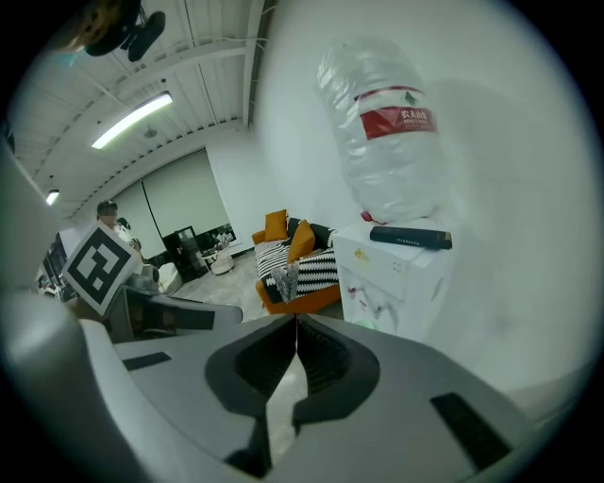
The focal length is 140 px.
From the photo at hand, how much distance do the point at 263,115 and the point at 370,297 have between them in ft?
7.711

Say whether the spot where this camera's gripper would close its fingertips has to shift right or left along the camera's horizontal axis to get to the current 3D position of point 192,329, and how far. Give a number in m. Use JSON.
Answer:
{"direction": "left", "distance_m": 0.095}

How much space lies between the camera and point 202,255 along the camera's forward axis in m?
2.491

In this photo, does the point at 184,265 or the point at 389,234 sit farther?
the point at 184,265

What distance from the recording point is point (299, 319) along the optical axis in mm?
97

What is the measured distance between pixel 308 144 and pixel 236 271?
2236 mm

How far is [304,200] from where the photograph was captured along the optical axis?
4.667ft

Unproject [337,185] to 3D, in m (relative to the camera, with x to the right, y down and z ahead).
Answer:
(0.242, -0.377, 0.853)

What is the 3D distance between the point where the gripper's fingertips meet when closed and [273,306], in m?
0.844

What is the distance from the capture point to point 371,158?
253mm

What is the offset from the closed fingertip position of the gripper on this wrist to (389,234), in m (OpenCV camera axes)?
(0.201, -0.075, 0.171)

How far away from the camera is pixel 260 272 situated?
1.338m

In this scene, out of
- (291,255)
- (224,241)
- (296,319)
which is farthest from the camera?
(224,241)

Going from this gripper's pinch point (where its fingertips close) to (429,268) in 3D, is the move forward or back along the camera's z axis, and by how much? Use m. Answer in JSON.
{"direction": "forward", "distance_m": 0.092}

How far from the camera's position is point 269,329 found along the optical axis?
0.077m

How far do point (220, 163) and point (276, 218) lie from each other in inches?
66.78

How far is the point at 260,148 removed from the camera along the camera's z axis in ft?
7.449

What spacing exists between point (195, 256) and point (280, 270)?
261.4cm

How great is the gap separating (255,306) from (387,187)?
1.565 m

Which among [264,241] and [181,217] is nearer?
[264,241]

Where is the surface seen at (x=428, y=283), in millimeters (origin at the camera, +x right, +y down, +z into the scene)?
(243, 73, 208)

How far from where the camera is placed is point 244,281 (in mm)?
1983

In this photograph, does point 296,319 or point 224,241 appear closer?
point 296,319

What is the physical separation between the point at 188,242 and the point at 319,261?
281.0 cm

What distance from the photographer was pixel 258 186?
265.5 cm

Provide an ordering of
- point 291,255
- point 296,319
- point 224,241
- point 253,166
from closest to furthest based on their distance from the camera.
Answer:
point 296,319 → point 291,255 → point 253,166 → point 224,241

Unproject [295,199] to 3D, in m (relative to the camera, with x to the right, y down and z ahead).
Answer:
(-0.042, -0.529, 1.629)
